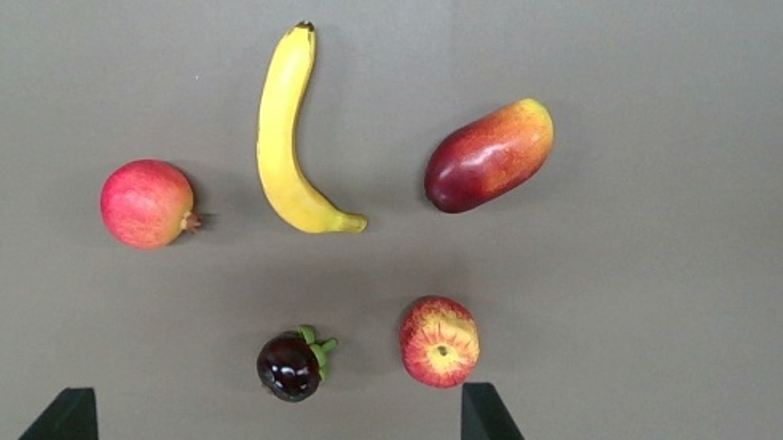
In reality, the apple @ x=439, y=341 is 6.7 centimetres wide.
